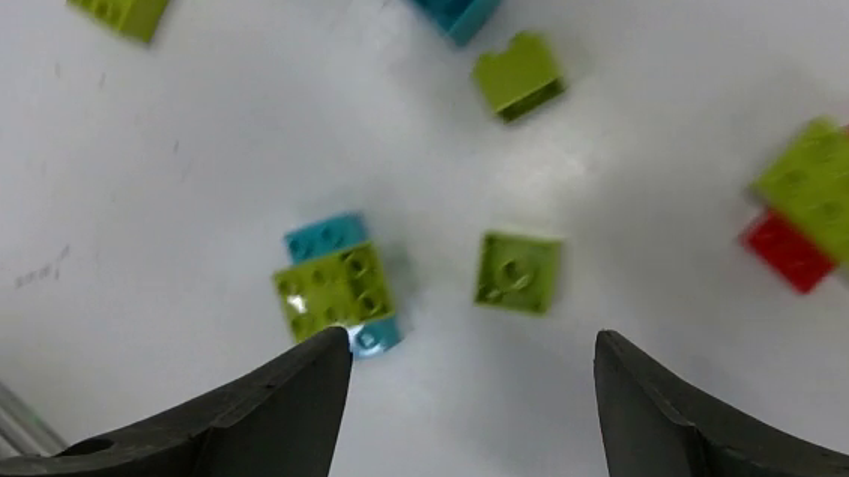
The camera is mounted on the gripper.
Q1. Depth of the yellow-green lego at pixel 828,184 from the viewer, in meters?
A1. 0.202m.

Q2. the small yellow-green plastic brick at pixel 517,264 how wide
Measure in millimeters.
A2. 31mm.

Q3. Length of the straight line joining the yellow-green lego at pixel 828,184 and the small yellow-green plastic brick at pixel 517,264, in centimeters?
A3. 11.7cm.

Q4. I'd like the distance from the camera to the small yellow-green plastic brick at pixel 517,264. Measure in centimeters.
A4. 24.4cm.

